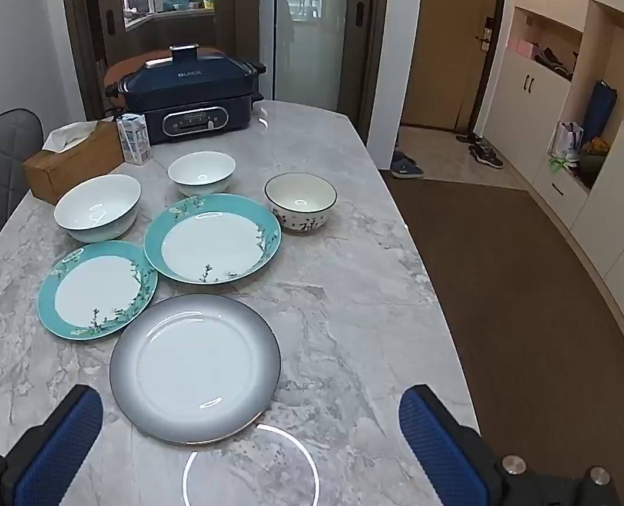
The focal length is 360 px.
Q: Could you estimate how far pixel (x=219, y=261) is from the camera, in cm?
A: About 52.6 centimetres
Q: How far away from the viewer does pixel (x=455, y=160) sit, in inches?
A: About 105.3 inches
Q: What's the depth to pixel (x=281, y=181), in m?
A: About 0.601 metres
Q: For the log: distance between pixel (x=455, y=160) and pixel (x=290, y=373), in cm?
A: About 270.3 centimetres
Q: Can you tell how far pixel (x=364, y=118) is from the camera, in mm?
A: About 2002 millimetres
